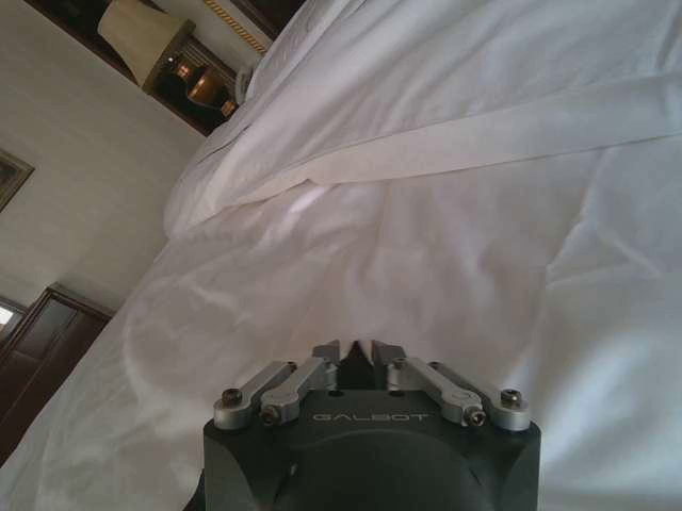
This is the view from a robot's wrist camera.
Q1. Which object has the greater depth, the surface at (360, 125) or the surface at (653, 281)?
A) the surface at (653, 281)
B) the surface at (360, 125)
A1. B

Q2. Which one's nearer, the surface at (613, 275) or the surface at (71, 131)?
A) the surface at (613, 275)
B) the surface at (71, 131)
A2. A

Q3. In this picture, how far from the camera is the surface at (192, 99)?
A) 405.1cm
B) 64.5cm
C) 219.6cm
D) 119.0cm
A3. C

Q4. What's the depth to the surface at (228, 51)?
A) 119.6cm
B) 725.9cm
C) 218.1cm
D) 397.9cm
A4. C

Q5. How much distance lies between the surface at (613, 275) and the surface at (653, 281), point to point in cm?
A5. 1.5cm

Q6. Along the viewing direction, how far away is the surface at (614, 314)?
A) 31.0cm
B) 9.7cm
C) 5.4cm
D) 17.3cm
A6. D

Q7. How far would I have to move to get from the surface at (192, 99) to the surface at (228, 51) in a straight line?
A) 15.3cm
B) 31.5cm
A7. B

